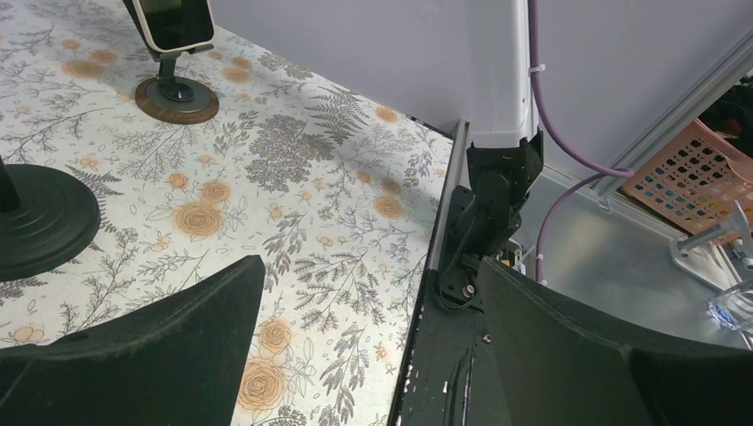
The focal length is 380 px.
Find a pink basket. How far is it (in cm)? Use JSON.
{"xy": [688, 184], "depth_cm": 68.3}
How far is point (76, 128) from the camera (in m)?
0.39
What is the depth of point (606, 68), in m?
0.61
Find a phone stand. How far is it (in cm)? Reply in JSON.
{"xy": [48, 201], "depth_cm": 31.4}
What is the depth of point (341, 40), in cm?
67.4
